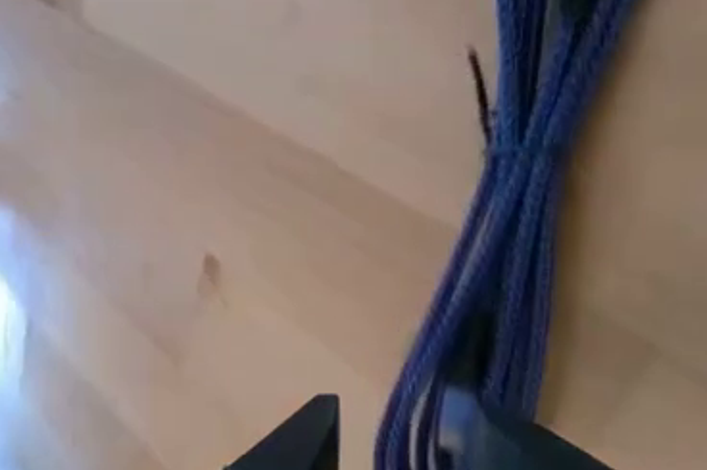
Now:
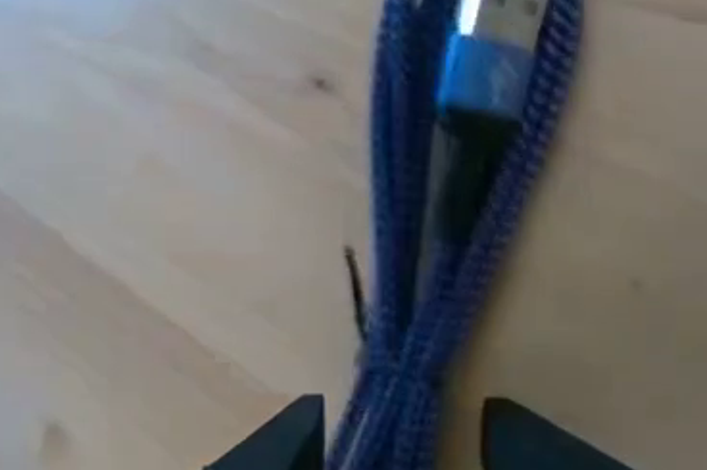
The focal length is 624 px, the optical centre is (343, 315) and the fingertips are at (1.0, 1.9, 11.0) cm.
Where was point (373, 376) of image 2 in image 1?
[498, 162]
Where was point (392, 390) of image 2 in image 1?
[516, 172]
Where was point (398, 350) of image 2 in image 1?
[521, 135]
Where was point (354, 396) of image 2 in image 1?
[480, 188]
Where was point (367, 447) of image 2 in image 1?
[493, 232]
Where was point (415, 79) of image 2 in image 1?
out of view
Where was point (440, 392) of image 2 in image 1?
[563, 165]
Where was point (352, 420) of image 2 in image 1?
[478, 213]
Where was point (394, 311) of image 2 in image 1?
[518, 98]
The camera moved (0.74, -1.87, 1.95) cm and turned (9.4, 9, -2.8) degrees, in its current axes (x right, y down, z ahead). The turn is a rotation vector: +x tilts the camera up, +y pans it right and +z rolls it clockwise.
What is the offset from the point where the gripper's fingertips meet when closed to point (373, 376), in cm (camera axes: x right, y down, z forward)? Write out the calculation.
Same point in image 1: (498, 162)
Lens distortion: small
Without the rotation = (498, 162) rotated by (-9.4, -9, 2.8) degrees = (399, 275)
Shift in y = 275 − 376 = -101 px
Pixels from centre = 275 − 315 = -40 px
Depth = (focal length × move down − pixels from centre × move ahead) / shift = (624 × (-1.87) − (-40) × 1.95) / (-101) = (-1166.88 − (-78)) / (-101) = -1088.88 / (-101) = 10.8 cm
Right of the camera = (x − centre x) × depth / focal length = (373 − 343) × 10.8 / 624 = 0.5 cm
Down from the camera = (y − centre y) × depth / focal length = (376 − 315) × 10.8 / 624 = 1.1 cm
Offset = (right, down, depth) − fingertips = (0.5, 1.1, 10.8) − (1.0, 1.9, 11.0) = (-0.5, -0.8, -0.2) cm
Would closing now pinch that exact spot? yes
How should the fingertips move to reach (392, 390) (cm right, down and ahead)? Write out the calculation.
Same point in image 1: (516, 172)
Lens distortion: small
Without the rotation = (516, 172) rotated by (-9.4, -9, 2.8) degrees = (415, 285)
Shift in y = 285 − 390 = -105 px
Pixels from centre = 285 − 315 = -30 px
Depth = (focal length × move down − pixels from centre × move ahead) / shift = (624 × (-1.87) − (-30) × 1.95) / (-105) = (-1166.88 − (-58.5)) / (-105) = -1108.38 / (-105) = 10.6 cm
Right of the camera = (x − centre x) × depth / focal length = (392 − 343) × 10.6 / 624 = 0.8 cm
Down from the camera = (y − centre y) × depth / focal length = (390 − 315) × 10.6 / 624 = 1.3 cm
Offset = (right, down, depth) − fingertips = (0.8, 1.3, 10.6) − (1.0, 1.9, 11.0) = (-0.2, -0.6, -0.4) cm
Would closing now pinch that exact spot? yes
